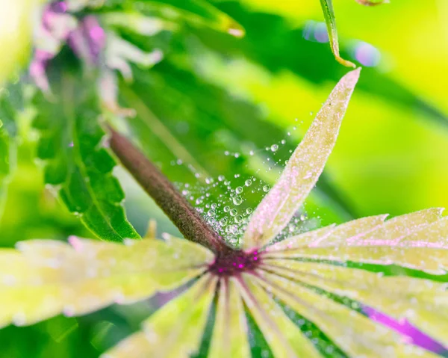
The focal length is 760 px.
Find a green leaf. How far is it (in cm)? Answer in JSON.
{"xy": [81, 158], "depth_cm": 12.4}
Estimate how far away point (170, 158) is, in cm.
15.2
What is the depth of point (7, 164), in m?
0.123
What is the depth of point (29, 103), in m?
0.138
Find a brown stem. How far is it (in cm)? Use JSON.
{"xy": [166, 195], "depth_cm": 10.2}
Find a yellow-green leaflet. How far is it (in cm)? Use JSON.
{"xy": [301, 167], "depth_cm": 9.4}
